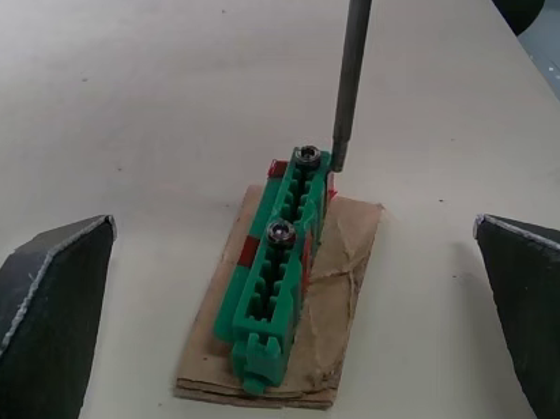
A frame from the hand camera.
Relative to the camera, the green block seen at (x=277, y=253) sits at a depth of 95 mm.
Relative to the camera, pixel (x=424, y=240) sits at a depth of 113 mm.
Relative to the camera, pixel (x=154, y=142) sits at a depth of 139 mm.
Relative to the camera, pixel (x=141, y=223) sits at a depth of 119 mm.
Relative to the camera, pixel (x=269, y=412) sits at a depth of 89 mm.
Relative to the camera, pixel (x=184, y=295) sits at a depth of 105 mm.
